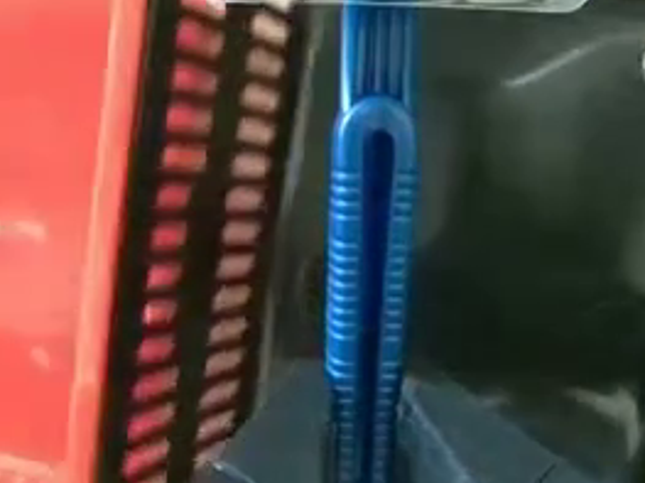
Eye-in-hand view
what depth is the blue razor @ (364,202) at
[A] 151 millimetres
[B] 242 millimetres
[C] 94 millimetres
[C]
Give me the range from the camera to pixel (30,481).
[A] 117 millimetres
[B] 312 millimetres
[C] 191 millimetres
[C]
Report the depth value at pixel (528,400).
[A] 164 millimetres
[B] 75 millimetres
[C] 244 millimetres
[D] 111 millimetres
[A]
How far does pixel (530,364) lie from the point of view of this shot?
[A] 164 millimetres
[B] 321 millimetres
[A]
